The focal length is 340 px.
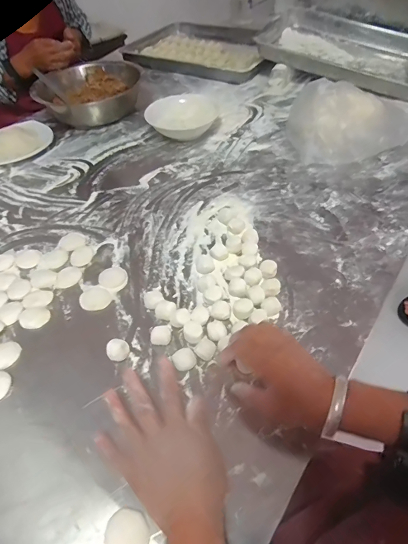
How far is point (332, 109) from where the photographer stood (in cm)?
68.3

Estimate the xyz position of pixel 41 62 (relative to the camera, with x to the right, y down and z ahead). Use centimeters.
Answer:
(-42.6, -55.1, 89.1)

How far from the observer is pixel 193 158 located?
0.739 meters

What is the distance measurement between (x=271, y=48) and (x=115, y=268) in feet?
2.395

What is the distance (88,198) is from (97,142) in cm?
21.9

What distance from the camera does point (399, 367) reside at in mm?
1007

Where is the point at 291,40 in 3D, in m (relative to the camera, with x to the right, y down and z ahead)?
(0.260, -0.691, 1.014)

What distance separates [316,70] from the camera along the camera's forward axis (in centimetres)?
84.9

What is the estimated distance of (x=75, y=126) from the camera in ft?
2.780

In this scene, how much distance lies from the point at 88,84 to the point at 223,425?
2.675 feet

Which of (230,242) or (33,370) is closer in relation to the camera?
(33,370)

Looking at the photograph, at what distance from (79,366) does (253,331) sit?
0.773 feet

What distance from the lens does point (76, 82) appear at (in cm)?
93.0

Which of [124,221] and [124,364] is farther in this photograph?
[124,221]

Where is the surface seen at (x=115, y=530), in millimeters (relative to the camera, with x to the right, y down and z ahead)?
(-85, 247, 325)

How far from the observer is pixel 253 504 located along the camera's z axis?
0.332 meters

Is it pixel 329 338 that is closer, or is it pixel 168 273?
pixel 329 338

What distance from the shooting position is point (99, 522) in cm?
33.4

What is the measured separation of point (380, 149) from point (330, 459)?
1.927 ft

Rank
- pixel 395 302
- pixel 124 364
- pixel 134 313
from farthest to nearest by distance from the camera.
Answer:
pixel 395 302, pixel 134 313, pixel 124 364

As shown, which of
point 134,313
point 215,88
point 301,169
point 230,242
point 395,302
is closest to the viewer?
point 134,313

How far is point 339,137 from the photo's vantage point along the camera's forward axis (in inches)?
26.67

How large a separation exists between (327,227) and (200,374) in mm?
332
